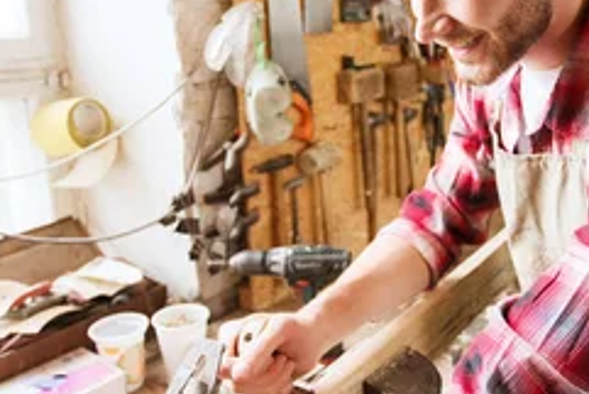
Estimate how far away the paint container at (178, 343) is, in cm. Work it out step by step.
Opposite edges: (170, 304), (170, 380)
True size across the view ≈ 15.7 cm
Size in the image = 380 - 304 = 76 px
Focal length ≈ 640 px
Distance from the camera = focal length * true size / size in the image = 640 * 15.7 / 76 = 132.2 cm
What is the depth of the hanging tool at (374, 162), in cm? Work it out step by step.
Opposite edges: (376, 110), (370, 232)
True size across the view ≈ 37.8 cm
Size in the image = sqrt((376 - 370)^2 + (232 - 110)^2) = 122 px
Distance from the camera = focal length * true size / size in the image = 640 * 37.8 / 122 = 198.3 cm
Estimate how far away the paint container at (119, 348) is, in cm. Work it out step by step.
Opposite edges: (129, 312), (129, 392)
True size across the view ≈ 16.2 cm
Size in the image = 392 - 312 = 80 px
Distance from the camera = focal length * true size / size in the image = 640 * 16.2 / 80 = 129.6 cm
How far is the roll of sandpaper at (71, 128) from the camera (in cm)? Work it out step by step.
Opposite edges: (34, 143), (105, 107)
True size across the view ≈ 18.6 cm
Size in the image = sqrt((105 - 34)^2 + (143 - 107)^2) = 80 px
Distance from the camera = focal length * true size / size in the image = 640 * 18.6 / 80 = 148.8 cm
